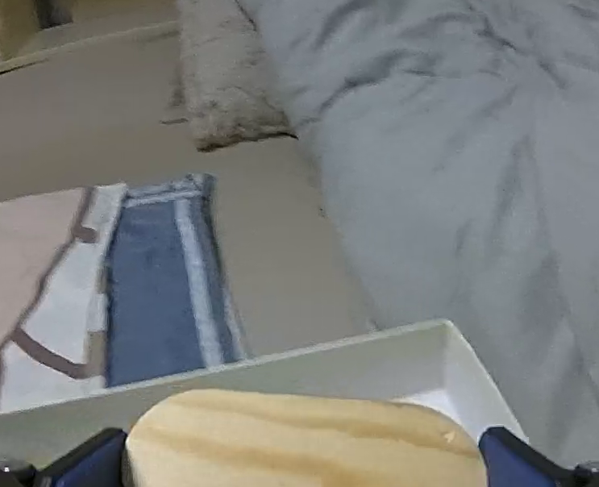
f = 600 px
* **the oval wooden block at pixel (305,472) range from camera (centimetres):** 11.9
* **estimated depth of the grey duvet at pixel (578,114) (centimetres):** 32.6
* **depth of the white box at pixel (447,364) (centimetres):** 31.1
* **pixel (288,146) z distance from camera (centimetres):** 66.3
